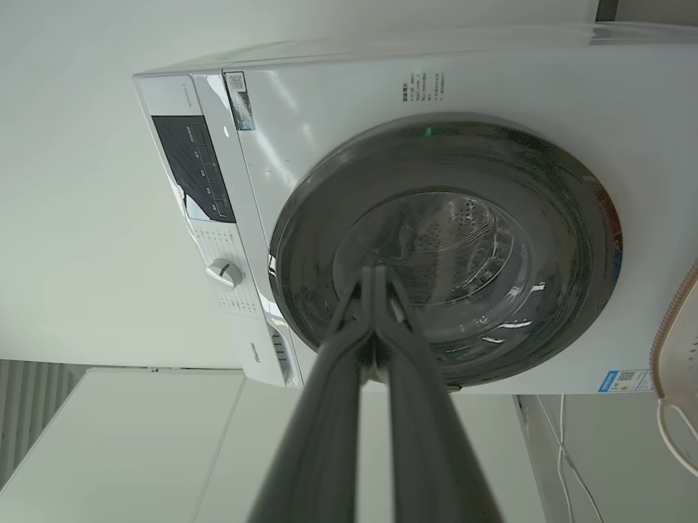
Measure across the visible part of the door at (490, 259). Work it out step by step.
True size ≈ 45.3 cm
Opposite edges: (285, 203), (611, 292)
Apparent size = √((611 - 285)² + (292 - 203)²) = 338 px
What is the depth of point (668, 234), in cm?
48.5
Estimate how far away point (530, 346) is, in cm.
57.8
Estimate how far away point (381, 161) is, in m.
0.398
